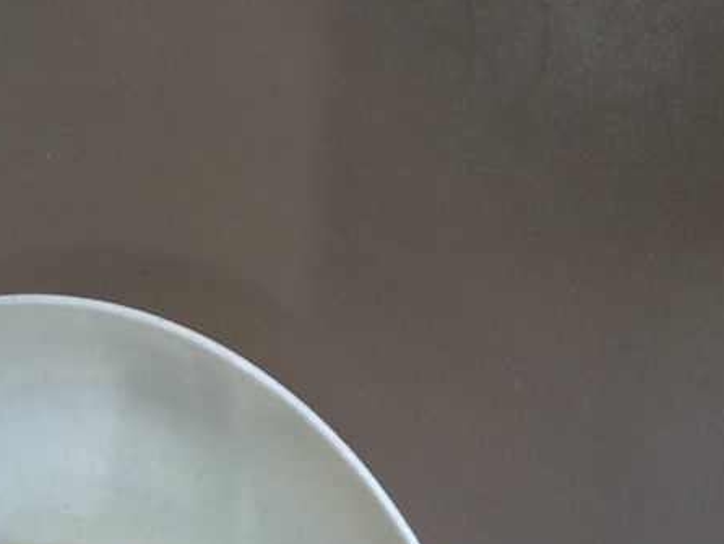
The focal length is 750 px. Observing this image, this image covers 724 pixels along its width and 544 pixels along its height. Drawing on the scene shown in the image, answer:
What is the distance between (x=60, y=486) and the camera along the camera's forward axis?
17.6 centimetres

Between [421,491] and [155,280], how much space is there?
0.081 metres

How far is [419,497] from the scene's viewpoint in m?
0.165

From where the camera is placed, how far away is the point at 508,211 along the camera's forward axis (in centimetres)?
16.6

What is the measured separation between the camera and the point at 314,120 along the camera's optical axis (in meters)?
0.178

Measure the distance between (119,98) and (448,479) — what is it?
124mm

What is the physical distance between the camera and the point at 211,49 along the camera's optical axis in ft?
0.608

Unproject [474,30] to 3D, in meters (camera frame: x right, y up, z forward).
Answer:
(0.025, 0.055, 0.171)

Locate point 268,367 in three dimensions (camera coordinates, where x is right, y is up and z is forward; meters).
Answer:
(-0.022, -0.022, 0.175)

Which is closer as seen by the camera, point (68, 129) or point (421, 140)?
point (421, 140)

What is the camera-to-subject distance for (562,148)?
16.5 centimetres

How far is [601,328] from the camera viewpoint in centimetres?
16.0

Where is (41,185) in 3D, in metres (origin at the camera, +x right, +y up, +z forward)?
(-0.084, 0.023, 0.193)

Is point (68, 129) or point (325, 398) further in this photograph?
point (68, 129)

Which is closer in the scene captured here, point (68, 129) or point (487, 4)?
point (487, 4)

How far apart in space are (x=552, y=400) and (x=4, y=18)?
0.567 feet

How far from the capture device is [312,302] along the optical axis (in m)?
0.174

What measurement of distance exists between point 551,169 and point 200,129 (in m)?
0.084

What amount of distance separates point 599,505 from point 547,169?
2.80 inches

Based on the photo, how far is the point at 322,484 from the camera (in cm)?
16.1

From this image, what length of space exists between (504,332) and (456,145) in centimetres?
4.3
